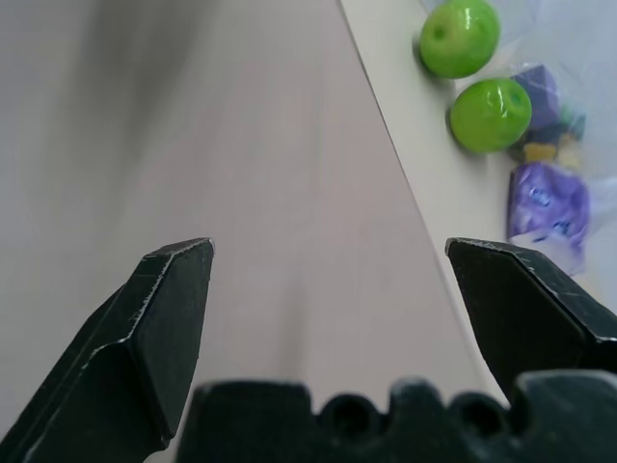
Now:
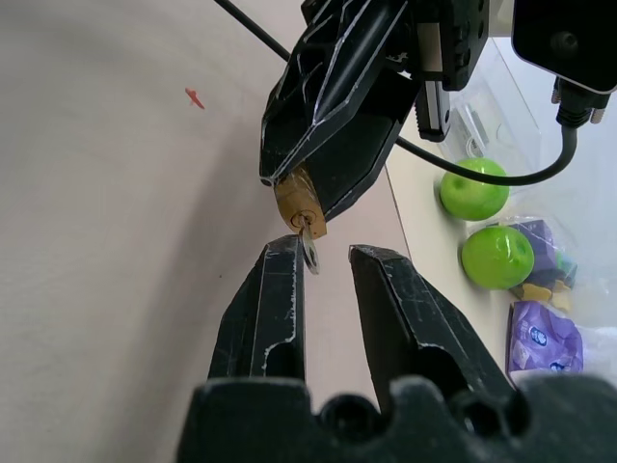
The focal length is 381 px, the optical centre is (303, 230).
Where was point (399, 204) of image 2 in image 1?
[368, 67]
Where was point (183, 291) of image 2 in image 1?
[90, 183]
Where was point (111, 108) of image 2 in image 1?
out of view
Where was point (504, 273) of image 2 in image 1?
[498, 131]
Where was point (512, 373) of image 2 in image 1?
[512, 238]
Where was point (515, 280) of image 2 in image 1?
[511, 137]
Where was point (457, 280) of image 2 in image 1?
[448, 150]
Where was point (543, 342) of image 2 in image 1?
[546, 203]
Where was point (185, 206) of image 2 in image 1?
[76, 85]
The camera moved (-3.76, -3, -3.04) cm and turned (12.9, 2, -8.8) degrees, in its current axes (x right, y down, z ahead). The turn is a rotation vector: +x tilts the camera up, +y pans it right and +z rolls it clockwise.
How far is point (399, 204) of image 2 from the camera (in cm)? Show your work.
In image 1: (368, 67)
Lens distortion: small
Corrected for the turn = (368, 67) rotated by (-12.9, -2, 8.8) degrees = (367, 171)
Parallax in y = 171 - 204 = -33 px
Pixels from centre = 171 - 230 = -59 px
Depth = (focal length × move down - pixels from centre × move ahead) / parallax = (381 × (-3) - (-59) × (-3.04)) / (-33) = (-1143 - 179.36) / (-33) = -1322.36 / (-33) = 40.1 cm
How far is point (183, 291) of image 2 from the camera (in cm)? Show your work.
In image 1: (90, 183)
Lens distortion: small
Corrected for the turn = (90, 183) rotated by (-12.9, -2, 8.8) degrees = (78, 235)
Parallax in x = 78 - 183 = -105 px
Pixels from centre = 78 - 303 = -225 px
Depth = (focal length × move right - pixels from centre × move ahead) / parallax = (381 × (-3.76) - (-225) × (-3.04)) / (-105) = (-1432.56 - 684) / (-105) = -2116.56 / (-105) = 20.2 cm
